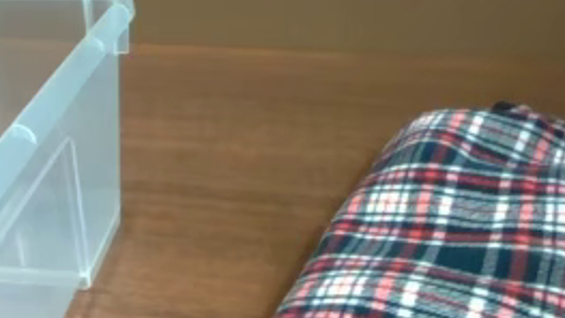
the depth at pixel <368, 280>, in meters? 0.314 m
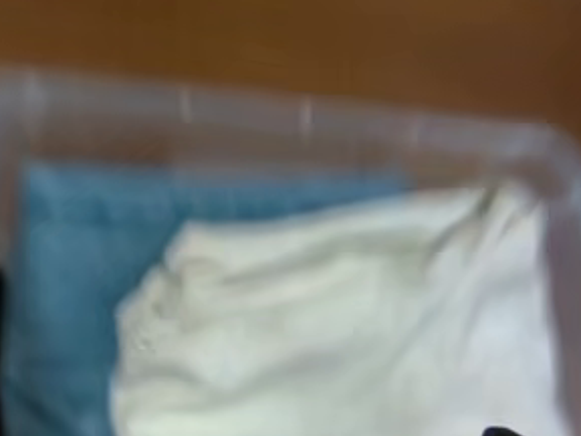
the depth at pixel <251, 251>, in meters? 0.238 m
